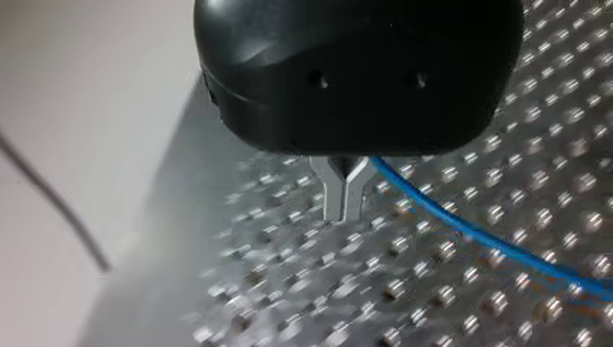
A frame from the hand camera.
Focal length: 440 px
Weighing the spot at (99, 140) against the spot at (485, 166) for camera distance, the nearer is the spot at (485, 166).
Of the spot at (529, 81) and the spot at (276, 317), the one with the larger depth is the spot at (529, 81).
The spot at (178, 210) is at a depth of 22.6 cm.
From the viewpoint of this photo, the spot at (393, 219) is 20.5 cm away.
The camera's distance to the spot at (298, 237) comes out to 20.7 cm.
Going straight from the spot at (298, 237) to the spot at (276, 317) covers 3.8 cm.
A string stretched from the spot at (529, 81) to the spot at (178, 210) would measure 19.9 cm.
